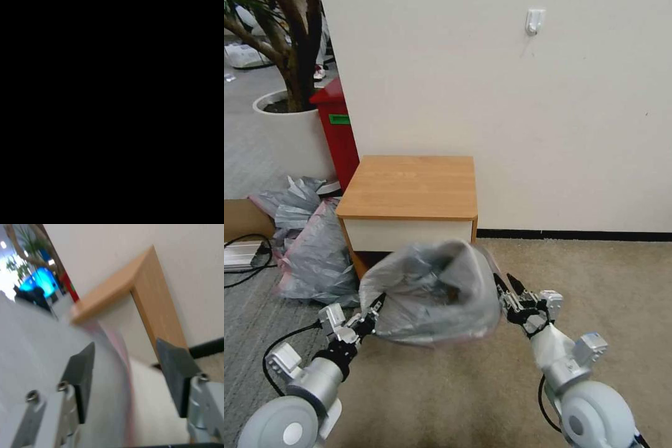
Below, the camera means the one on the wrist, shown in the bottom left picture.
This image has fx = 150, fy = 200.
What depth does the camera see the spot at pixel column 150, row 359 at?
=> Roughly 38.8 cm
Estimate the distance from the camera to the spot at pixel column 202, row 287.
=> Roughly 59.5 cm
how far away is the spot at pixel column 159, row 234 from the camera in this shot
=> Roughly 57.0 cm
